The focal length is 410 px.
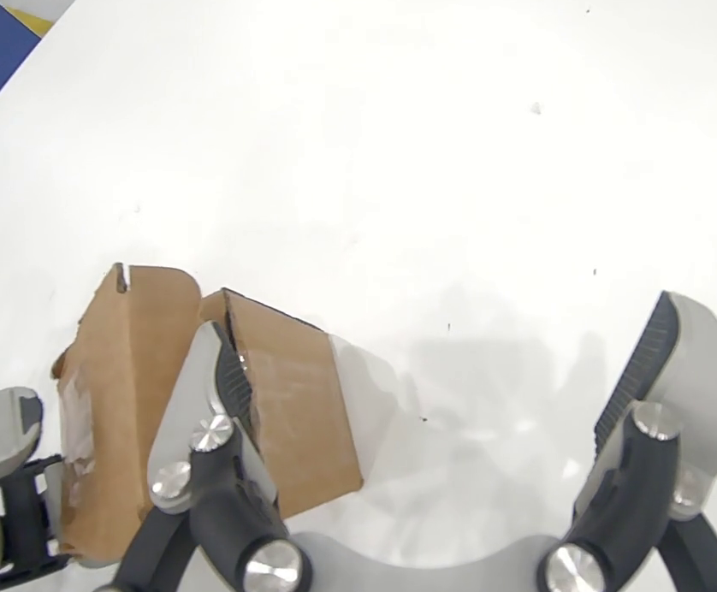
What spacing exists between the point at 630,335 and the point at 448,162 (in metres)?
0.135

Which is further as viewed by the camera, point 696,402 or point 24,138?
point 24,138

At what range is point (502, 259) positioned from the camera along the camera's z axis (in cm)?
20.6

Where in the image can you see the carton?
(296, 412)

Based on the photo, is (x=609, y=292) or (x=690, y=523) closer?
(x=690, y=523)

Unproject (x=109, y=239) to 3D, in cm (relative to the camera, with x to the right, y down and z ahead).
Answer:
(-17.5, -4.2, 31.7)

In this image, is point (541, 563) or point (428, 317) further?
point (428, 317)

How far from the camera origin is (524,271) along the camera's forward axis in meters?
0.200

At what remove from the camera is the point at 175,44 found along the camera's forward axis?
0.370 m

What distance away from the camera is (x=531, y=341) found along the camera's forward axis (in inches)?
7.42

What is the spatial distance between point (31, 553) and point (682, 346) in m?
0.243

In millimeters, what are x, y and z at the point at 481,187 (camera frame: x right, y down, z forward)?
(71, -61, 223)

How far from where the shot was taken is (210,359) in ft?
0.333

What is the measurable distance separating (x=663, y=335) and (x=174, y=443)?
107 millimetres

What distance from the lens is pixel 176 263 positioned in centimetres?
28.6

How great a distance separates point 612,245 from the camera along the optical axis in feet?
0.615

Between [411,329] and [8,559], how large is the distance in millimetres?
197

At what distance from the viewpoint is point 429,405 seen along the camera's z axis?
0.197 metres
